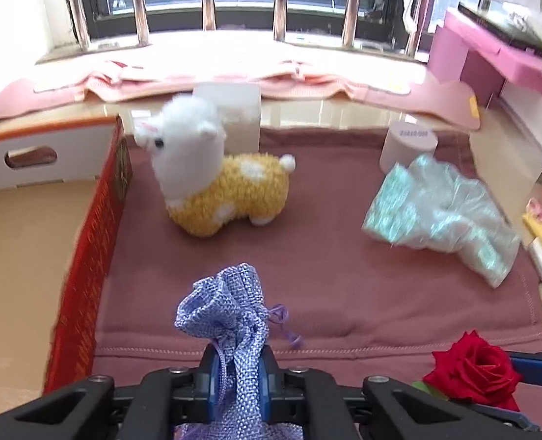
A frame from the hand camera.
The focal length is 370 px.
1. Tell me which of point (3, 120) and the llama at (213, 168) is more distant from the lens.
point (3, 120)
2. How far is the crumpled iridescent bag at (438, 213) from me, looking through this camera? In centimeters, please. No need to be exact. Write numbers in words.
thirty centimetres
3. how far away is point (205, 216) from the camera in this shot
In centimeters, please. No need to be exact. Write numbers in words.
twenty-nine centimetres
